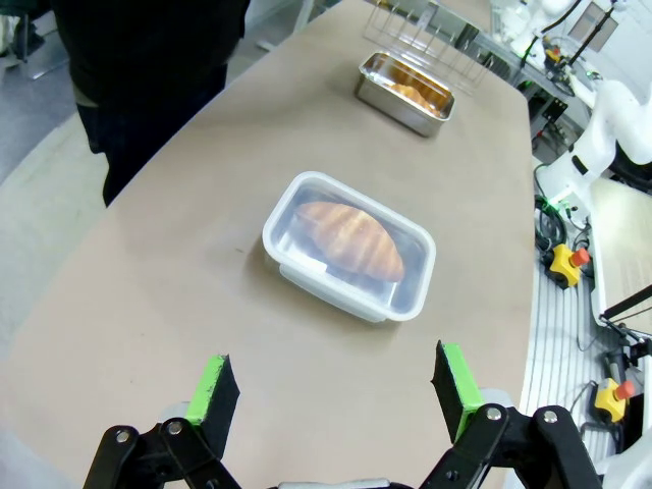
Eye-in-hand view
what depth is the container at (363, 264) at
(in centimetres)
Depth: 42.3 centimetres.
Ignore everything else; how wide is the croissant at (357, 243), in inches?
About 2.8 inches, judging by the image.
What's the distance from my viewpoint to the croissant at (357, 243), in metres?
Its depth is about 0.421 metres.
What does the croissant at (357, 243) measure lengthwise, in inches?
I make the croissant at (357, 243) about 5.3 inches.
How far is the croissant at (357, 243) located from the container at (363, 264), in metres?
Just about 0.024 metres.
